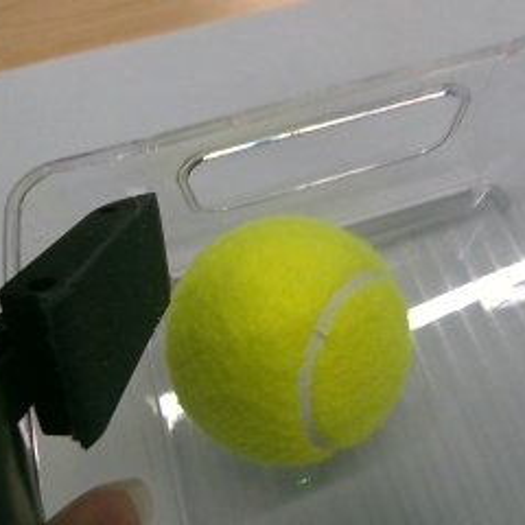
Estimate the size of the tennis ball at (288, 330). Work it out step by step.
Physical size ≈ 5.9 cm
Edge pixels: (288, 217), (288, 464)
Size in pixels = 464 - 217 = 247 px
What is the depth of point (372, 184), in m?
0.187
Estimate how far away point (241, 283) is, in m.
0.103
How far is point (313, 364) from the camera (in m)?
0.100
